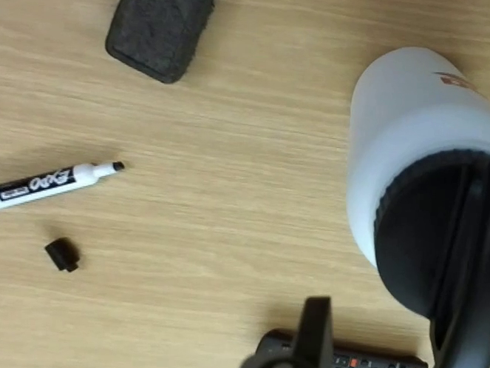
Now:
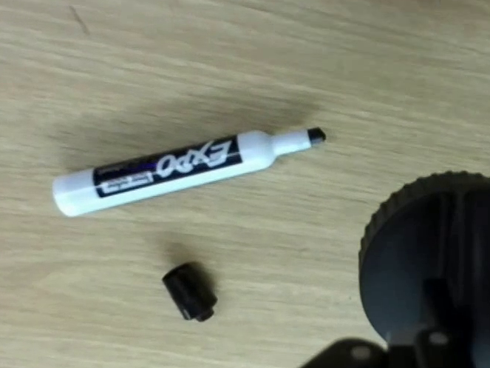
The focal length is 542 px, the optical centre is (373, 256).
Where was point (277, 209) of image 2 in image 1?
[109, 206]
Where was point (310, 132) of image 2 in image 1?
[114, 164]
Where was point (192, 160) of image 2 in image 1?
[49, 180]
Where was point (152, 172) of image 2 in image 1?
[27, 187]
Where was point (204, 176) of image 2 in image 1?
[56, 189]
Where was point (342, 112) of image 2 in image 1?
[136, 152]
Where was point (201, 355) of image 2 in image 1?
[79, 294]
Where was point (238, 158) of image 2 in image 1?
[73, 179]
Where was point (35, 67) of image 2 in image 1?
out of view
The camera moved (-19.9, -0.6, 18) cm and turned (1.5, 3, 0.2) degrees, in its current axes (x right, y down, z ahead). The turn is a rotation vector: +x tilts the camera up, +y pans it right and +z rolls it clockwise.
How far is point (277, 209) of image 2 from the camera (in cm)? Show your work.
Match in image 1: (109, 206)
Lens distortion: small
With the camera's turn undone = (109, 206) rotated by (-1.5, -3, -0.2) degrees = (73, 220)
Disparity in x = 73 - 277 = -204 px
Pixels from centre = 73 - 373 = -300 px
Depth = (focal length · move right - pixels from centre · move ahead) / disparity = (542 · (-19.9) - (-300) · 18) / (-204) = (-10785.8 - (-5400)) / (-204) = -5385.8 / (-204) = 26.4 cm
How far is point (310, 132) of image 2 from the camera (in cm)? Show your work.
Match in image 1: (114, 164)
Lens distortion: small
With the camera's turn undone = (114, 164) rotated by (-1.5, -3, -0.2) degrees = (79, 177)
Disparity in x = 79 - 310 = -231 px
Pixels from centre = 79 - 373 = -294 px
Depth = (focal length · move right - pixels from centre · move ahead) / disparity = (542 · (-19.9) - (-294) · 18) / (-231) = (-10785.8 - (-5292)) / (-231) = -5493.8 / (-231) = 23.8 cm
